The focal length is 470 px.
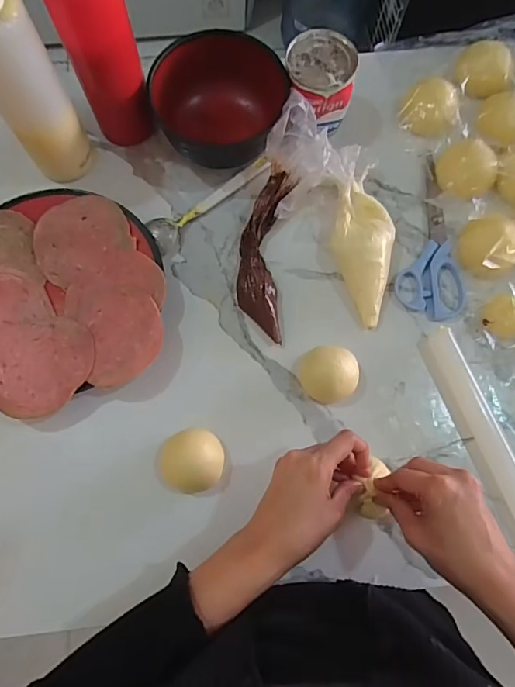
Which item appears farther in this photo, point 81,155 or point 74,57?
point 81,155

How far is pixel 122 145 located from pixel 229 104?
0.425 feet

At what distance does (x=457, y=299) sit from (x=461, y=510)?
24.2 centimetres

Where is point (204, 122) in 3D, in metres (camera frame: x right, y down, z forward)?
(-0.059, -0.245, 0.527)

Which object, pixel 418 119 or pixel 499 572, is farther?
pixel 418 119

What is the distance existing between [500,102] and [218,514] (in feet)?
1.76

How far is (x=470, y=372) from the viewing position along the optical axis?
0.47m

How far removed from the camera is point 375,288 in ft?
1.58

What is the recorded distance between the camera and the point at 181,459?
1.414ft

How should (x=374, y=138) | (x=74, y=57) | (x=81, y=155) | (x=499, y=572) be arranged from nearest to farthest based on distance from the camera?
(x=499, y=572), (x=74, y=57), (x=81, y=155), (x=374, y=138)

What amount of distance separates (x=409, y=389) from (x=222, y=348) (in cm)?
19.5

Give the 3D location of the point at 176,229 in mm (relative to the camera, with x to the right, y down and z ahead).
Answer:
(-87, -122, 507)

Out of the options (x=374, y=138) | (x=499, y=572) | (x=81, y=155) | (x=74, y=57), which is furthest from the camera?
(x=374, y=138)

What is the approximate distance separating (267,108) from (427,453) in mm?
399

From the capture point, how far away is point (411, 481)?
361 millimetres

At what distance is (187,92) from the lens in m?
0.51

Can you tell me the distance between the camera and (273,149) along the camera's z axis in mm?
481

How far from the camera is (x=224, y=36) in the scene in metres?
0.48

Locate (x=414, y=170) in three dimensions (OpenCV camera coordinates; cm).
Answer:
(17.8, -19.6, 53.6)

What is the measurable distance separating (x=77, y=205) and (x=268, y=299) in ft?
0.74

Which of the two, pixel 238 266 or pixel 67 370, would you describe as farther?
pixel 238 266

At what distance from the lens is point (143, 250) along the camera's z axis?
19.12 inches

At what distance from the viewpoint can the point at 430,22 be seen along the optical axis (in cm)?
125.7
